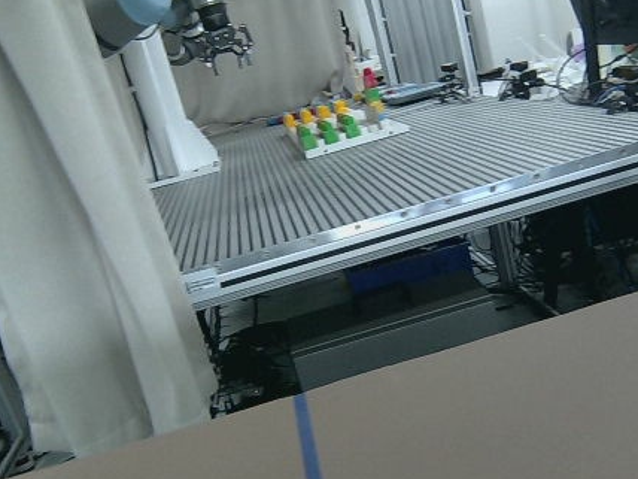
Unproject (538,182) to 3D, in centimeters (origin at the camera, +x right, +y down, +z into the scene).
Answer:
(37.5, -9.7, 116.6)

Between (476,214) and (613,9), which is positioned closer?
(476,214)

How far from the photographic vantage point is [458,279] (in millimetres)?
1586

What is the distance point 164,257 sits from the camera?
42.98 inches

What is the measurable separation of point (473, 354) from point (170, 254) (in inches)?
26.35

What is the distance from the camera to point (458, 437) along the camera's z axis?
1.468 ft

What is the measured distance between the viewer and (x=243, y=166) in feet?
6.900

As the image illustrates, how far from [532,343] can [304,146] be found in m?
1.434

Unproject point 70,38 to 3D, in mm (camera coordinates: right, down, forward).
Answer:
(-350, -285, 1005)

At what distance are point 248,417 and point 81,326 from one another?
0.599 m

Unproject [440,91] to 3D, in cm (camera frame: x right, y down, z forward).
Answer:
(41.6, -50.5, 236.4)

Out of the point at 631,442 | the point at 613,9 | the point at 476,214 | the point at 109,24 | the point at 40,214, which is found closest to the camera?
the point at 631,442

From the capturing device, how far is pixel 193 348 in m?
1.124

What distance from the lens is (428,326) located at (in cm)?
145.6

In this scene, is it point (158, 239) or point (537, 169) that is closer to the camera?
point (158, 239)

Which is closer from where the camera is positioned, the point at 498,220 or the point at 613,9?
the point at 498,220

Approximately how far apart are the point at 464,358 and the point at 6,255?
0.734 metres

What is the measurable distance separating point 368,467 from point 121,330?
0.723 meters

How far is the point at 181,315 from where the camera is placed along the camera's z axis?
1099 millimetres

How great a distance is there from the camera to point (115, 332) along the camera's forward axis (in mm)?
1086

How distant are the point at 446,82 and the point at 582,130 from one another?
3.407ft

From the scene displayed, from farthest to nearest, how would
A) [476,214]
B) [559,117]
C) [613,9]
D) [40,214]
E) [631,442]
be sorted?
1. [613,9]
2. [559,117]
3. [476,214]
4. [40,214]
5. [631,442]

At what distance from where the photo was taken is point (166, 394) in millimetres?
1046
